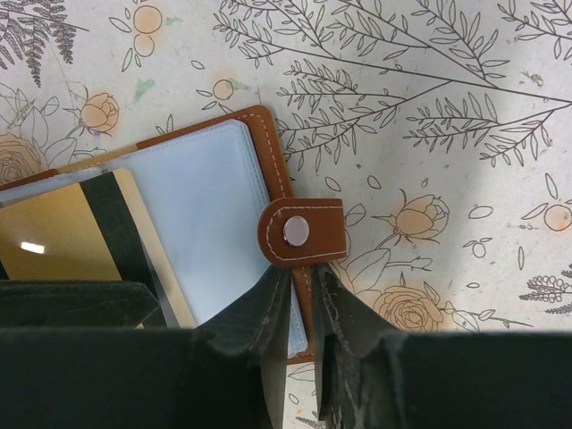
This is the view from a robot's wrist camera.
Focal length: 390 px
the spot at <378, 61> depth (from camera)	138 mm
the spot at <393, 308> depth (from camera)	149 mm
the spot at <323, 52> depth (from camera)	142 mm
the spot at <302, 154> depth (from camera)	150 mm
the spot at <408, 241> depth (from camera)	144 mm
the spot at <553, 256> depth (from camera)	132 mm
